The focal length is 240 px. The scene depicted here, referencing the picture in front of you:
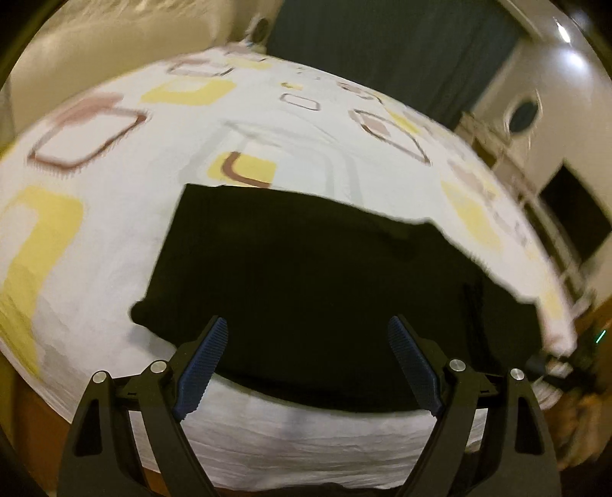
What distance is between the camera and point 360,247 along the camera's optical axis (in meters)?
0.232

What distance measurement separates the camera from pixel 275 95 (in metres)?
0.530

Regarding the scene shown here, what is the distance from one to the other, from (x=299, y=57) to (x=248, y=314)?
3032 mm

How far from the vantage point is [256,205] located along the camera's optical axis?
0.222 meters

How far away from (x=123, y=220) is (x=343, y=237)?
0.232m

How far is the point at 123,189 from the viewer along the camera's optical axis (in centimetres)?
20.5

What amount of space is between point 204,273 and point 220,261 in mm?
16

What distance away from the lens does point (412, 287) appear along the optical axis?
0.224m

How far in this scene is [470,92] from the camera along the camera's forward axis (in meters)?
2.042

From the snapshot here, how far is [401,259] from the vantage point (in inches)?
9.55

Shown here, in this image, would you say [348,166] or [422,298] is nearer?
[422,298]

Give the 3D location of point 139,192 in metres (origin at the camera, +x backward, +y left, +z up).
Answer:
(-0.210, 0.194, 0.071)

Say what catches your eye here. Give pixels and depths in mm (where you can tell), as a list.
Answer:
- white bed sheet [115,237]: 170 mm
- dark curtain [383,46]
- dark screen [574,218]

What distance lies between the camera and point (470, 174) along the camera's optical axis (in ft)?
2.395

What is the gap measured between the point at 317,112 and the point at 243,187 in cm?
41.7

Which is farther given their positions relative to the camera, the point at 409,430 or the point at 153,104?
the point at 153,104

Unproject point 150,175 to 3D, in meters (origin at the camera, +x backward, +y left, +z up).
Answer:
(-0.231, 0.197, 0.100)

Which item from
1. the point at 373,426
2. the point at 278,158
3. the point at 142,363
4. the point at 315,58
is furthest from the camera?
the point at 315,58
